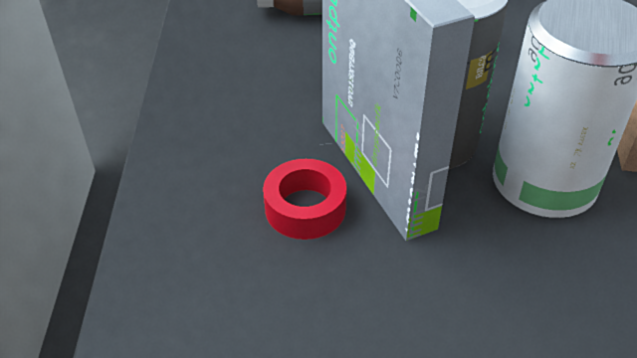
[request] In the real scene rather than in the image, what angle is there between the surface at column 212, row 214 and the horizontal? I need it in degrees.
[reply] 0
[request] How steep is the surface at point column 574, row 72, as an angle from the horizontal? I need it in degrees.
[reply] 90
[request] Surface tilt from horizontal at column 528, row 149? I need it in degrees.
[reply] 90
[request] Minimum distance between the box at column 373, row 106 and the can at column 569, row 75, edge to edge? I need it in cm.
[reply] 4.9
